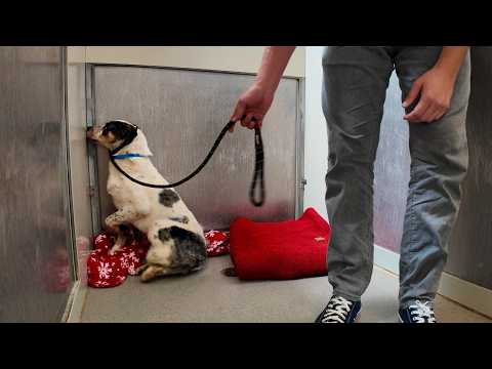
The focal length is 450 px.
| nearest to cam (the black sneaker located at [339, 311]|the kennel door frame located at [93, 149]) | The black sneaker. |
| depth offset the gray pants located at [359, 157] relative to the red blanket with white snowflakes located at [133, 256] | -2.2 ft. |
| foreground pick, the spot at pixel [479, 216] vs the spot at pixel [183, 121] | The spot at pixel [479, 216]. |
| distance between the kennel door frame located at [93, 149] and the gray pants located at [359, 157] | 4.7 ft. |
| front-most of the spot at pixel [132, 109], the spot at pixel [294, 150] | The spot at pixel [132, 109]. |
